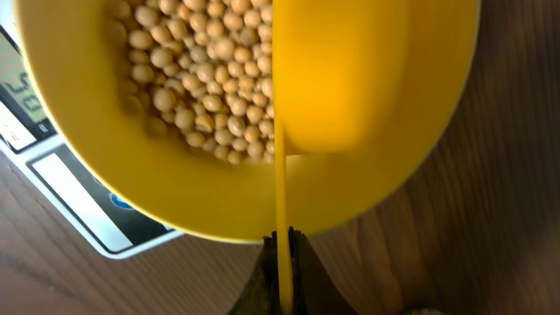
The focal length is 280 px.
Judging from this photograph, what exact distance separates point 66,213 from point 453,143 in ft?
0.79

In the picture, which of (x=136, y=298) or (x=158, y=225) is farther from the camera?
(x=136, y=298)

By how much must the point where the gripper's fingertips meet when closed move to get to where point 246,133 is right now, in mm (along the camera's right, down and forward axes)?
(-15, -46, 47)

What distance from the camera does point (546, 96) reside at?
190mm

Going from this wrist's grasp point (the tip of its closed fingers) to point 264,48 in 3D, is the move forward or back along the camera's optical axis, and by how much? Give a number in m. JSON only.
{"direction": "forward", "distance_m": 0.037}

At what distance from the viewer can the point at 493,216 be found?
0.22 metres

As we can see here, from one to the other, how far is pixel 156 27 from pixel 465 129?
0.20m

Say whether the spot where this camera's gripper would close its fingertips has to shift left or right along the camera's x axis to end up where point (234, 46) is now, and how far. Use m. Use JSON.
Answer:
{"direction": "left", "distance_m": 0.020}

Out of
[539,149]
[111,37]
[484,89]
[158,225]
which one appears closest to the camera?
[111,37]

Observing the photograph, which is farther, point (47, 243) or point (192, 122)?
point (47, 243)

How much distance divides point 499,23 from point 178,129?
19.3cm

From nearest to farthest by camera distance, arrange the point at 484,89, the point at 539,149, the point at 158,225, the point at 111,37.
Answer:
the point at 111,37 → the point at 158,225 → the point at 484,89 → the point at 539,149

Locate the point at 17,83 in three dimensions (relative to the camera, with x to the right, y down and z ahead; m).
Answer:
(-0.117, -0.033, 0.126)

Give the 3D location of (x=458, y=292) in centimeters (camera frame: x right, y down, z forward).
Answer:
(16.0, 12.0, 24.8)

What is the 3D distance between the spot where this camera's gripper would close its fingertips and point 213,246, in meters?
0.11

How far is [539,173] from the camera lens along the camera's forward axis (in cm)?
21.3

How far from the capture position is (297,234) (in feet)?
0.29

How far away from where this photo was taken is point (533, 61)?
17.9 cm

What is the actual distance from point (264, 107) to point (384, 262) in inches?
6.33

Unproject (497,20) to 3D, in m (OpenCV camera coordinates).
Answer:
(0.130, -0.080, 0.166)

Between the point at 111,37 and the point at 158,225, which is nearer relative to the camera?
the point at 111,37

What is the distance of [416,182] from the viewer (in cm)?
19.9

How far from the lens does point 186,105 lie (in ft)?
0.45

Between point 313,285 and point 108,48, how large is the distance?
0.12 m

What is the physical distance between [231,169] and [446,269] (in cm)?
20.9

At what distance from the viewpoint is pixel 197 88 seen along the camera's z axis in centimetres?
13.5

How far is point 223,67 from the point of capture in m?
0.13
